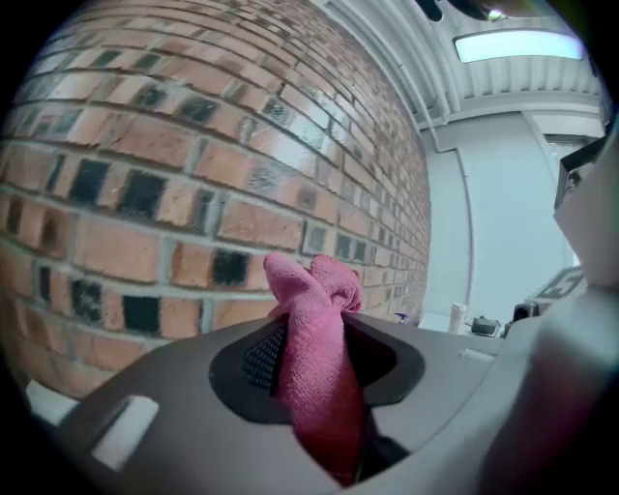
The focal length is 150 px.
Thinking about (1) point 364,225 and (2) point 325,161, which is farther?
(1) point 364,225

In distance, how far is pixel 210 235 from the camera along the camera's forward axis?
14.3cm

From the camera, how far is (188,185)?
0.124m

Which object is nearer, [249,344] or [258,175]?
[249,344]

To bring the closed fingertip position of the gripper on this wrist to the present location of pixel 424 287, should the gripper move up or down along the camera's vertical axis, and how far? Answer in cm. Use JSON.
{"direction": "down", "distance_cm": 29.5}

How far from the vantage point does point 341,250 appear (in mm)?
287

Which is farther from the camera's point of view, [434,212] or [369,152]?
[434,212]

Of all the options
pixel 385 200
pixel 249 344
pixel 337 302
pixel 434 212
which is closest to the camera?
pixel 249 344

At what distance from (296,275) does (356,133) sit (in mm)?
396

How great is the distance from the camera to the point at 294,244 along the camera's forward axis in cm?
21.5

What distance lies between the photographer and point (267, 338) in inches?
2.84

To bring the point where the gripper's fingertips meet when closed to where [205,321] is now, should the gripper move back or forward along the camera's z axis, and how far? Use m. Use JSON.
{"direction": "forward", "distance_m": 0.028}

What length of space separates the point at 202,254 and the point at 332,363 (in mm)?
159

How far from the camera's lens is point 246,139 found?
0.520ft

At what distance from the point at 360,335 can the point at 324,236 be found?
0.191 meters

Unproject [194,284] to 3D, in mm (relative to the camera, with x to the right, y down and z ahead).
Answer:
(-127, 44, 133)

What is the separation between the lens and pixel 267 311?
0.621ft

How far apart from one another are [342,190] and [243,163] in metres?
0.194

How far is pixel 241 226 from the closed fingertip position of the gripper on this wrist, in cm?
13.1

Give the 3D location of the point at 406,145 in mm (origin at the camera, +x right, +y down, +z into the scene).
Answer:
(547, -569, 649)

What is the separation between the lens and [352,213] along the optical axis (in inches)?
12.03

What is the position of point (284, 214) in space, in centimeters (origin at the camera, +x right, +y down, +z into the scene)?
(-3.7, -4.4, 20.3)

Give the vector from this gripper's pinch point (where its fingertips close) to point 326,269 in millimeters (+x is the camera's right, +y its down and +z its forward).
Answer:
(4, -35, 2)

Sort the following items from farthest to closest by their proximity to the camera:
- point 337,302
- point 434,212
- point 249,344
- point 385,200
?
1. point 434,212
2. point 385,200
3. point 337,302
4. point 249,344

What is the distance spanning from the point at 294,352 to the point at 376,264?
37.1 cm

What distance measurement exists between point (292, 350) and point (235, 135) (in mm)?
234

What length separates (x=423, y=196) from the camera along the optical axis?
86.1cm
